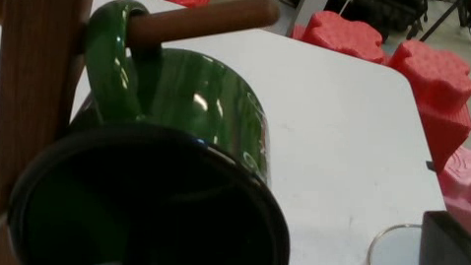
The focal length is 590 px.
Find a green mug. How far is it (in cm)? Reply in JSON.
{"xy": [153, 187], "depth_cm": 22.1}
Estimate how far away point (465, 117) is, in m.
0.95
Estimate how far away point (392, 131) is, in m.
0.70
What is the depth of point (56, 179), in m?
0.20
